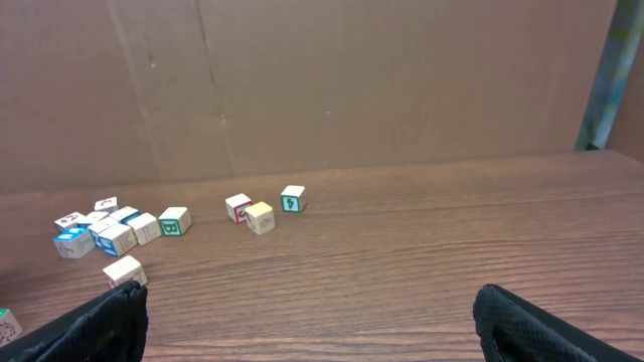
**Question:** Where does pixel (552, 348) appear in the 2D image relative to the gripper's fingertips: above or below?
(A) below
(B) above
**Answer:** A

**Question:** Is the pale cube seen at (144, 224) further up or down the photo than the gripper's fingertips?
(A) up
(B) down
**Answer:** A

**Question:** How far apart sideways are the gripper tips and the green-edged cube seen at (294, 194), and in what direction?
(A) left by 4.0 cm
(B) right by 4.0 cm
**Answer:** A

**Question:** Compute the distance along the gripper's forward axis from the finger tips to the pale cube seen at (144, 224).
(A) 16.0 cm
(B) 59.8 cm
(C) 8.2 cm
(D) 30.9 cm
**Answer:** D

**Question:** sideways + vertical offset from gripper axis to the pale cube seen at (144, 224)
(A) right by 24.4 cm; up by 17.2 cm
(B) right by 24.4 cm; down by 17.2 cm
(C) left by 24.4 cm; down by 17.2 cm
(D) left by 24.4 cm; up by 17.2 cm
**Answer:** C

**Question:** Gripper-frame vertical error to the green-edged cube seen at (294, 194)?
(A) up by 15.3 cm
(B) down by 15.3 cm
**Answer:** B

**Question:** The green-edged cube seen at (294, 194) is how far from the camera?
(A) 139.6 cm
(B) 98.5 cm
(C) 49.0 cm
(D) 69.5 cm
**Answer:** C

